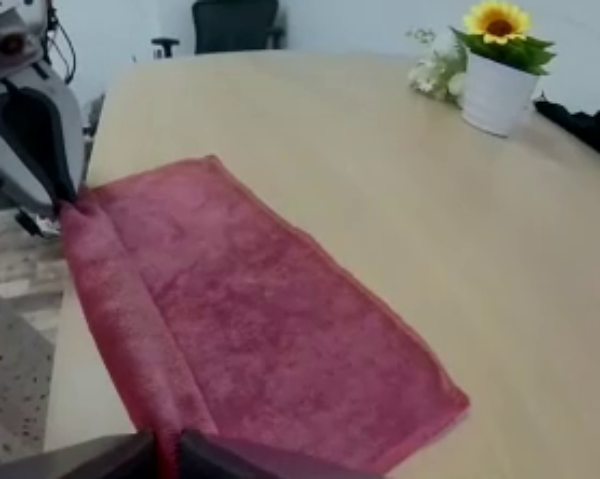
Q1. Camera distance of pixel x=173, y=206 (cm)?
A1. 23.1 cm

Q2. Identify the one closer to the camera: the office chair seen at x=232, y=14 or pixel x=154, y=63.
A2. Pixel x=154, y=63

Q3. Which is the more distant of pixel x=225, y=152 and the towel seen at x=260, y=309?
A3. Pixel x=225, y=152

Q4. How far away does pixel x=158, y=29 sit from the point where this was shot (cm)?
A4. 185.7 cm

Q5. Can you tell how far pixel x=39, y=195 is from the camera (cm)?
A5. 16.4 cm

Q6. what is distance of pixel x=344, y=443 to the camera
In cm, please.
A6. 12.7 cm

